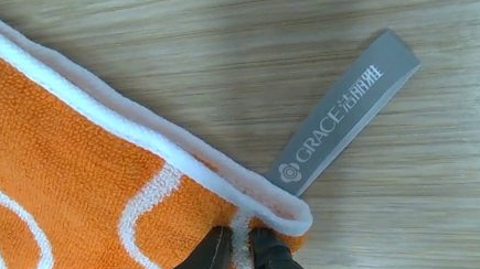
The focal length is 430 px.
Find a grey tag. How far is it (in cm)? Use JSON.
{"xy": [386, 65], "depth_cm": 11.2}
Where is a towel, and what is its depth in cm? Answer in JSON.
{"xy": [41, 185], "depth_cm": 15.0}
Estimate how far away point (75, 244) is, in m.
0.162
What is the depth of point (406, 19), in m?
0.106
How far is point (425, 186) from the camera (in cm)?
12.7
